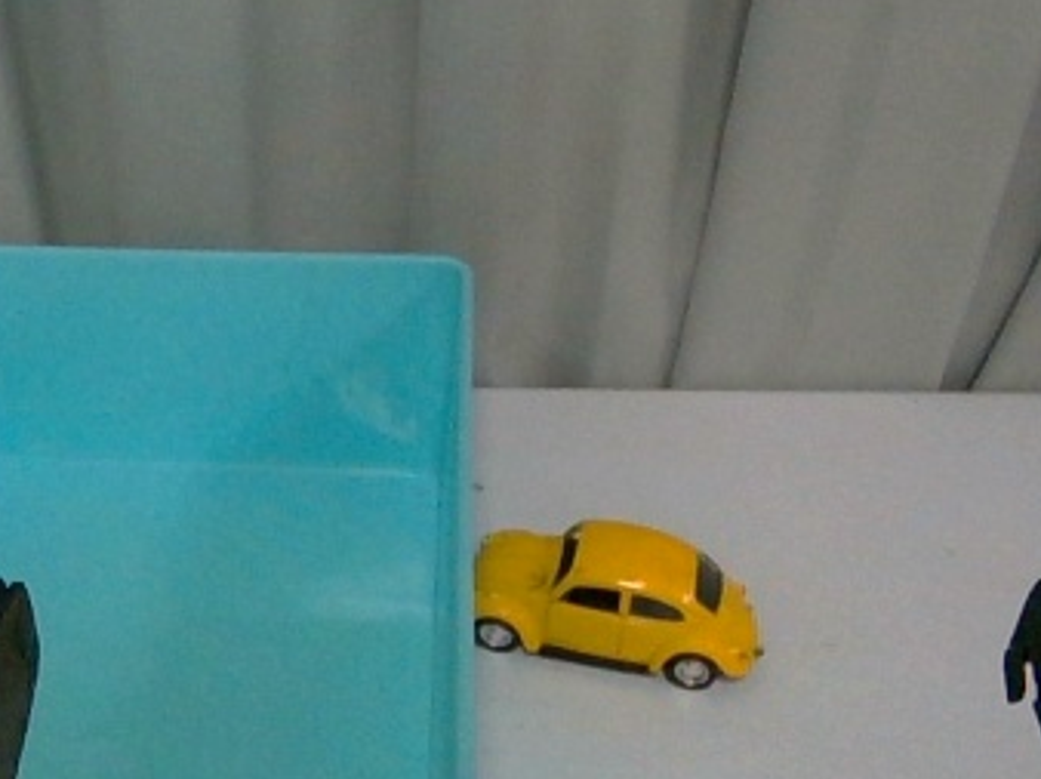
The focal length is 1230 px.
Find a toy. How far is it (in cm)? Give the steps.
Position in the image: (608, 592)
Endpoints: (608, 664), (635, 525)
Span in the image = √((635 − 608)² + (664 − 525)²) = 142 px
Physical span ≈ 4.9 cm
Depth = focal length × physical span ÷ span in the image = 1230 × 4.9 ÷ 142 = 42.4 cm
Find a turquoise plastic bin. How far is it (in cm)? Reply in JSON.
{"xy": [204, 451], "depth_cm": 52.5}
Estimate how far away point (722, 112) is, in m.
0.515
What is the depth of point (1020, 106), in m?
0.496
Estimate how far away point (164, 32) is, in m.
0.484
